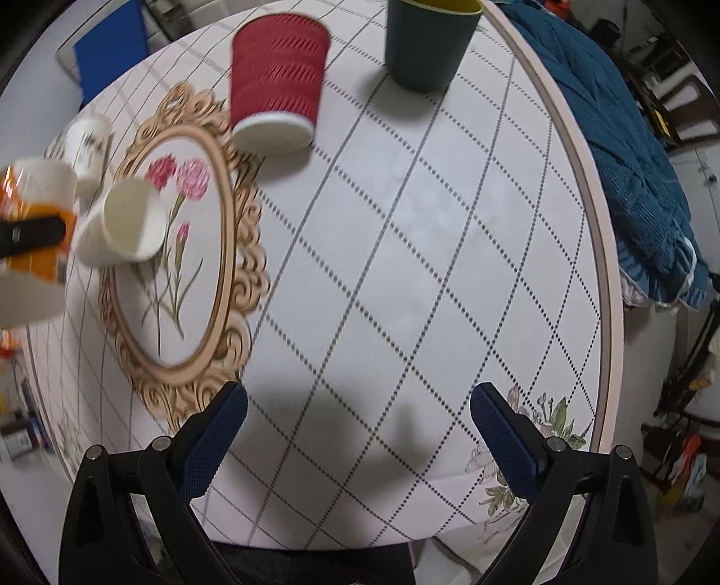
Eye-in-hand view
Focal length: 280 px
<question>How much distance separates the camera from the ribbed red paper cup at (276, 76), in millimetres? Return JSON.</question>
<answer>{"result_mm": 130}</answer>
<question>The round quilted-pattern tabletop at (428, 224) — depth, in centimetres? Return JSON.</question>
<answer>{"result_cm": 19.4}</answer>
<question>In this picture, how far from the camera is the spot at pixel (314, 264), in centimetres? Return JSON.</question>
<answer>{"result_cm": 19.6}</answer>
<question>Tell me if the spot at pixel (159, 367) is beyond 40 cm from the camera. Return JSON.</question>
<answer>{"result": false}</answer>
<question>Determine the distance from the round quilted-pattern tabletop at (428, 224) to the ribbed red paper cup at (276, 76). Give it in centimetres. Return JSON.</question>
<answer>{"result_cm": 15.3}</answer>
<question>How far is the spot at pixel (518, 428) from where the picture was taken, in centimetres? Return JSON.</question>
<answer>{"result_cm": 7.3}</answer>
